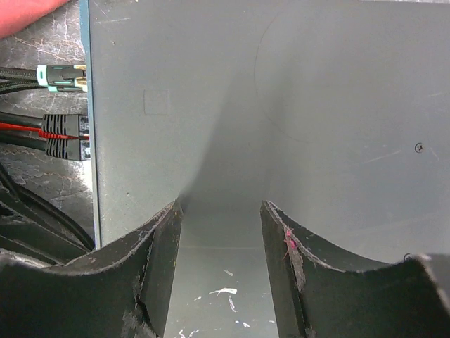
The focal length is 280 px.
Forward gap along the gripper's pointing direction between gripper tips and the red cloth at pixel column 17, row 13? 100 millimeters
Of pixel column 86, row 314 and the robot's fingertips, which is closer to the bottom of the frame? pixel column 86, row 314
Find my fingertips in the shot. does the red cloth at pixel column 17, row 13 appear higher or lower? higher
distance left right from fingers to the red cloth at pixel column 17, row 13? left by 123 millimeters
